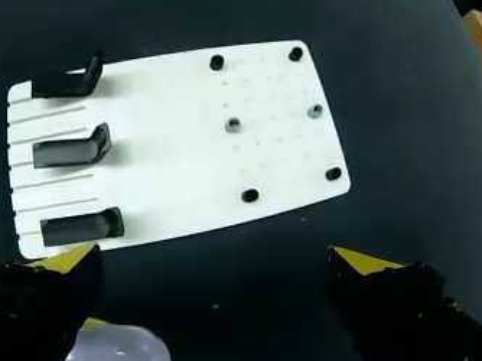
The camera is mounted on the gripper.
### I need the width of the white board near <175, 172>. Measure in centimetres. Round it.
16 centimetres

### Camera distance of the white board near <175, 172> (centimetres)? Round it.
24 centimetres

